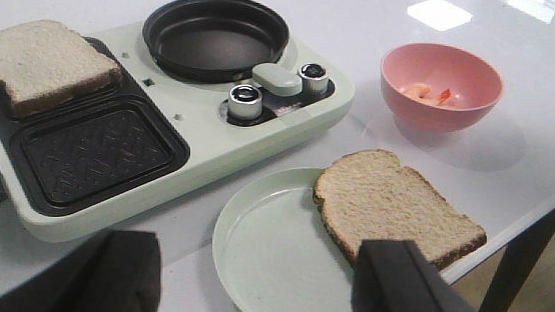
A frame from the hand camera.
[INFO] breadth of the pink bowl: 13.3 centimeters
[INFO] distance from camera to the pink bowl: 61.0 centimeters
